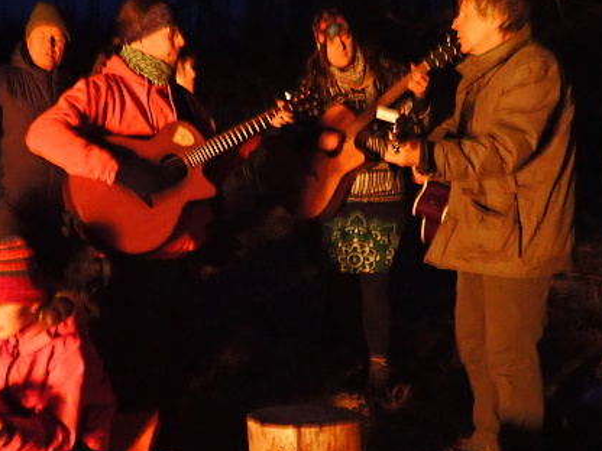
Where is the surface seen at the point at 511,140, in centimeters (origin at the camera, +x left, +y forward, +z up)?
(-71, 336, 29)

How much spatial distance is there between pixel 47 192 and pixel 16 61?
636mm

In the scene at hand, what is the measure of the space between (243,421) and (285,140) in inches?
59.0

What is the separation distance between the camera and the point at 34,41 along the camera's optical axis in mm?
4374

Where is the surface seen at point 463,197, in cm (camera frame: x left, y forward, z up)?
(-58, 354, 10)

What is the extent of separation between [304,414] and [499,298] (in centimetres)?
82

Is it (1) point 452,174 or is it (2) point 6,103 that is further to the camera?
(2) point 6,103

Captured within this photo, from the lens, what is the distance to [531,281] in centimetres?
352

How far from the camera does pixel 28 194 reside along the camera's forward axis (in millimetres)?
4313

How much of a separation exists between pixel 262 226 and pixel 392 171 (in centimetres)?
465

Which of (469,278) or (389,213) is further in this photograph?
(389,213)

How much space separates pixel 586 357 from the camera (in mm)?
5747

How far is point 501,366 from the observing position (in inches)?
143

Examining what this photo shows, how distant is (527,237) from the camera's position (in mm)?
3455

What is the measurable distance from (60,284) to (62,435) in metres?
1.12

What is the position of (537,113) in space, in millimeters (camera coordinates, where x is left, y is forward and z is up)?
(-798, 3385, 381)

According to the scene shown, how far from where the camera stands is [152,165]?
4.00 m

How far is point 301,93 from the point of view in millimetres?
4275

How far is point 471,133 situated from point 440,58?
1.61 feet

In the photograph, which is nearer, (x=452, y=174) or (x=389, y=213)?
(x=452, y=174)

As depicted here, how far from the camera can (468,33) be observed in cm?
346
